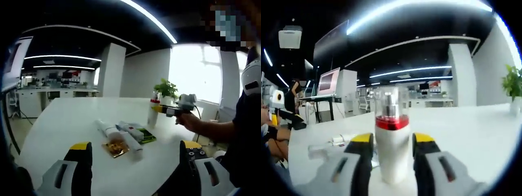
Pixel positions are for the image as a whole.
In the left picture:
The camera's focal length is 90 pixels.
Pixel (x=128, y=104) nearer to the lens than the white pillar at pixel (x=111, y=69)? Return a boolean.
true

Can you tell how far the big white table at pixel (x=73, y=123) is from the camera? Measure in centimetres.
Roughly 30.2 centimetres.

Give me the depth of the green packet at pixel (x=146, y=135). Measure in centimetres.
30.2 centimetres, roughly.

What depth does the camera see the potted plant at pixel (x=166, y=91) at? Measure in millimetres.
Roughly 1129 millimetres.

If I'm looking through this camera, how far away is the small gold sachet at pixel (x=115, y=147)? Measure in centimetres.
Close to 21.6 centimetres.

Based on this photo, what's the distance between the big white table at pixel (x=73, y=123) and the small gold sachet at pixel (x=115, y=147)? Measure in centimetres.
That's roughly 23.2 centimetres.

